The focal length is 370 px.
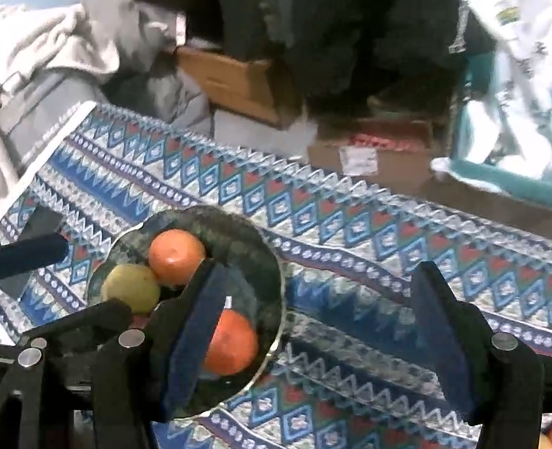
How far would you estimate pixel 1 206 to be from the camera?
20.54 inches

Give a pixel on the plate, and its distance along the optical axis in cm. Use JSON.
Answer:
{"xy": [267, 267], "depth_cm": 37.2}

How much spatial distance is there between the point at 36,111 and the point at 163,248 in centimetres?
41.0

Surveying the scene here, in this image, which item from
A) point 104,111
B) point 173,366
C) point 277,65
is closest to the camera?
point 173,366

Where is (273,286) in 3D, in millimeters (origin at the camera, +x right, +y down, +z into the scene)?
(-3, 60, 357)

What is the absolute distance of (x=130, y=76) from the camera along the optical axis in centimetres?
84.4

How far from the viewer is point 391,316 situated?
1.143ft

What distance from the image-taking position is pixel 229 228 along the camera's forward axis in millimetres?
410

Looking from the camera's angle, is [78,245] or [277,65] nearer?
[78,245]

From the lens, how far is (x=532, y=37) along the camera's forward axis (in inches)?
15.63

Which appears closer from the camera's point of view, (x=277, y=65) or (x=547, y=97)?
(x=547, y=97)

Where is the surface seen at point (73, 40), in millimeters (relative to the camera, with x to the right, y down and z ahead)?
(-386, -319, 544)

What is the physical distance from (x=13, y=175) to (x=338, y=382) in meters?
0.61

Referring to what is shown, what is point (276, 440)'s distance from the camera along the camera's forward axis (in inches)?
11.73

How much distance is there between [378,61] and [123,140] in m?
0.46

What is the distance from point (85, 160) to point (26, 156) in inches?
5.94

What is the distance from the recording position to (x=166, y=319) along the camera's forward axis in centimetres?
8.9

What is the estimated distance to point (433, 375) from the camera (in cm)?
31.8
